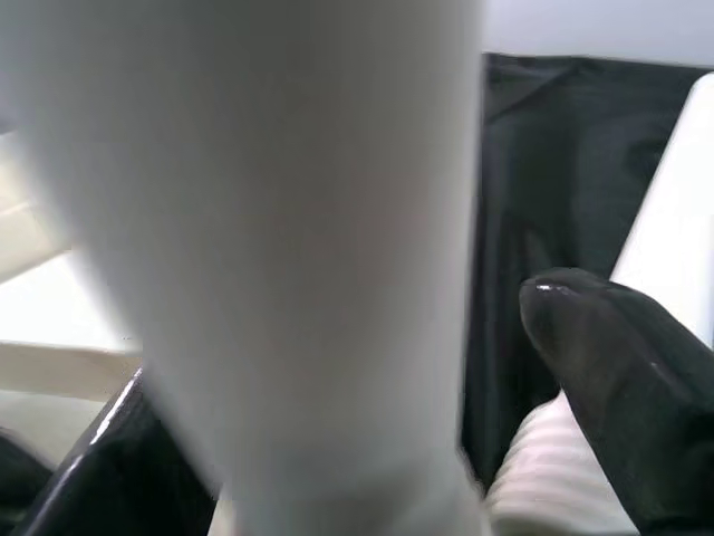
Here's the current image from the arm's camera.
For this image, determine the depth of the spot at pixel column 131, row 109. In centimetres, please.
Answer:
6.6 centimetres from the camera.
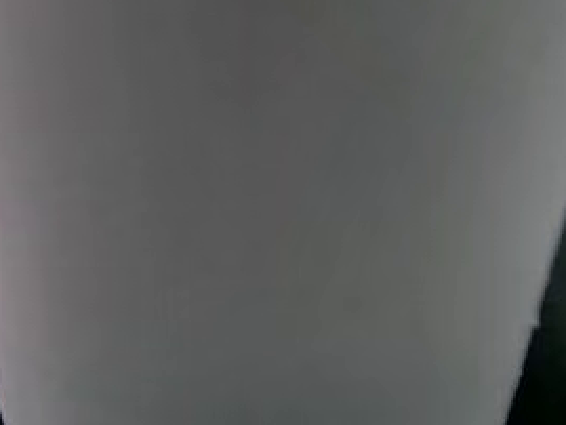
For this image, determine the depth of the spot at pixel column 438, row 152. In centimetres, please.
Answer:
6.0 centimetres from the camera.
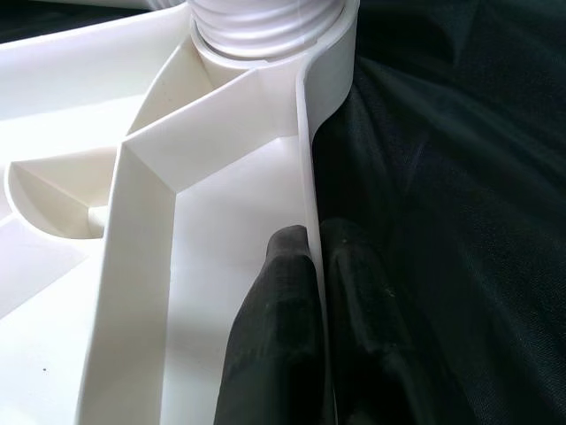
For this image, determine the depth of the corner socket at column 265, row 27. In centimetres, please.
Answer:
11.8 centimetres from the camera.
